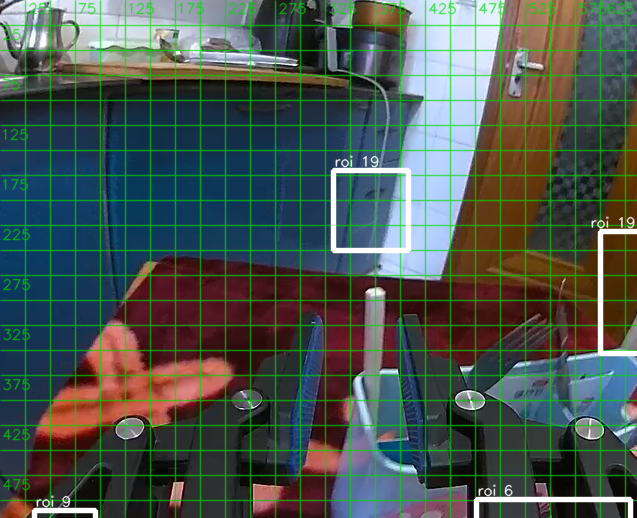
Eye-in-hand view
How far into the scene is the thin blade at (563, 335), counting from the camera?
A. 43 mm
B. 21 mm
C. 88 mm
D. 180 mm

D

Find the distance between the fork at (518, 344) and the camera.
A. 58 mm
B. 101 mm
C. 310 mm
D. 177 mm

D

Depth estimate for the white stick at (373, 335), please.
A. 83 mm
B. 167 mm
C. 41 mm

B

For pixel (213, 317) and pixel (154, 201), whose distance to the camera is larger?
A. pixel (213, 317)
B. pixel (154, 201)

B

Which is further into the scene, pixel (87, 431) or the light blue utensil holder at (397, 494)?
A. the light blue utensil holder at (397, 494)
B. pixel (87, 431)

B

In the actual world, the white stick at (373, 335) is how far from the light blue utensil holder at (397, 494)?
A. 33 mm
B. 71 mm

B

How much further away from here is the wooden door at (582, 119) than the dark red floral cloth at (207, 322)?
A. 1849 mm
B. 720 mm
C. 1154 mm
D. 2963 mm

B

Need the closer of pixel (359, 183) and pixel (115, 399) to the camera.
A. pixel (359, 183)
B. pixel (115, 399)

B

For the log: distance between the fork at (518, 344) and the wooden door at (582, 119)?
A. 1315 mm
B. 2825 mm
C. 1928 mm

A

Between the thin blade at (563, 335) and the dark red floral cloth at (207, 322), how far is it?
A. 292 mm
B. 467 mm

A

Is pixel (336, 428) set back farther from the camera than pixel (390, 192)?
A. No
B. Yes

A

